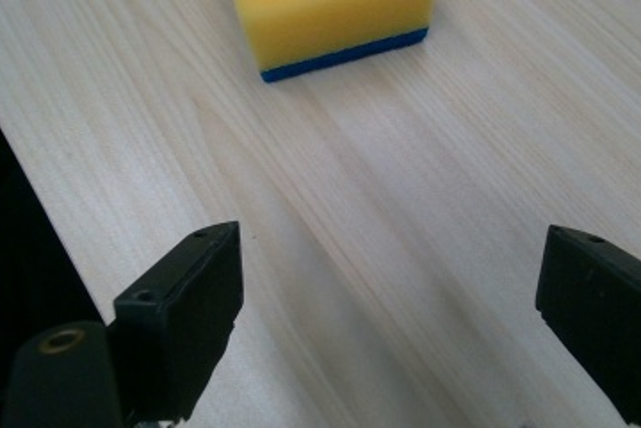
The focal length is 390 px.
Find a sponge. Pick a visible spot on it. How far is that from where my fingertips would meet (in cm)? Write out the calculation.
Where the fingertips would meet: at (382, 243), depth: about 11.2 cm
Sponge: at (308, 34), depth: about 13.9 cm
Forward = object depth - fingertip depth = 13.9 - 11.2 = 2.7 cm
Right of the fingertips: about -2.4 cm
Down from the fingertips: about -7.3 cm
Straight-line distance = sqrt(forward^2 + right^2 + down^2) = sqrt(2.7^2 + (-2.4)^2 + (-7.3)^2) = 8.1 cm
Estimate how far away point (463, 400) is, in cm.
12.4
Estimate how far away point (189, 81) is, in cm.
15.6
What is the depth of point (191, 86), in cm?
15.5
